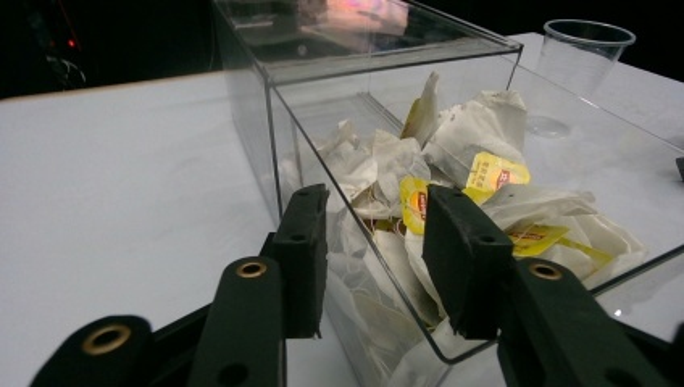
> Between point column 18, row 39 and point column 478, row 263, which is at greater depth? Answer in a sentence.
Between point column 478, row 263 and point column 18, row 39, the one that lies farther from the camera is point column 18, row 39.
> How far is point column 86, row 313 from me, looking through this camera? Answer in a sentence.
The distance from the camera to point column 86, row 313 comes out to 19.0 cm.
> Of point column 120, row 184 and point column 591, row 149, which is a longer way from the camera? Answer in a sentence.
Measured from the camera, the farther of point column 120, row 184 and point column 591, row 149 is point column 120, row 184.
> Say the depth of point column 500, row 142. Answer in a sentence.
The depth at point column 500, row 142 is 20.9 cm.
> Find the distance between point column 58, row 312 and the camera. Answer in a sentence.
Seen from the camera, point column 58, row 312 lies at a depth of 19.0 cm.
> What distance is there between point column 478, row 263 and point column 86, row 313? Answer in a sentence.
The distance separating point column 478, row 263 and point column 86, row 313 is roughly 21.1 cm.
